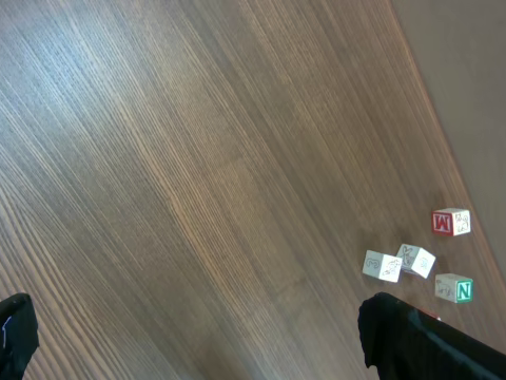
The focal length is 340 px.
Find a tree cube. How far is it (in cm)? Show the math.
Position in the image: (450, 220)
Edge pixels: (451, 208), (451, 235)
Size in the image = 235 - 208 = 27 px
Real size: about 3.6 cm
Depth = focal length * real size / size in the image = 340 * 3.6 / 27 = 45.3 cm
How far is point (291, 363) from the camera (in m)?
0.407
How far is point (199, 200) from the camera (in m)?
0.370
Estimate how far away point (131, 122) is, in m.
0.348
